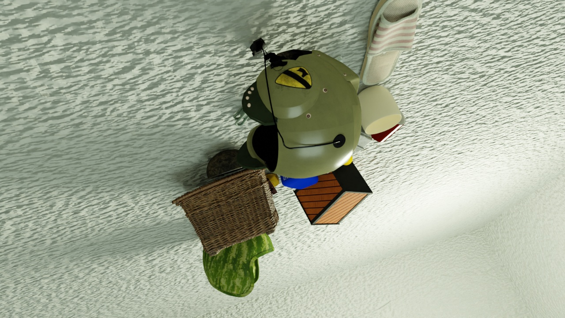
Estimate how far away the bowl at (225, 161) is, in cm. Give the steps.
Edges: (207, 176), (239, 165)
Actual span across the view ≈ 8.9 cm
Apparent span = √((239 - 207)² + (176 - 165)²) = 34 px
Focal length ≈ 410 px
Distance from the camera = focal length · actual span / apparent span = 410 · 8.9 / 34 = 107.3 cm
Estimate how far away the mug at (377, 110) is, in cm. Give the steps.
Edges: (366, 87), (386, 130)
Actual span across the view ≈ 11.7 cm
Apparent span = √((386 - 366)² + (130 - 87)²) = 47 px
Distance from the camera = focal length · actual span / apparent span = 410 · 11.7 / 47 = 102.1 cm
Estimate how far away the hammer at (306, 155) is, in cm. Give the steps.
Edges: (240, 150), (353, 150)
Actual span across the view ≈ 28.2 cm
Apparent span = 353 - 240 = 113 px
Distance from the camera = focal length · actual span / apparent span = 410 · 28.2 / 113 = 102.3 cm
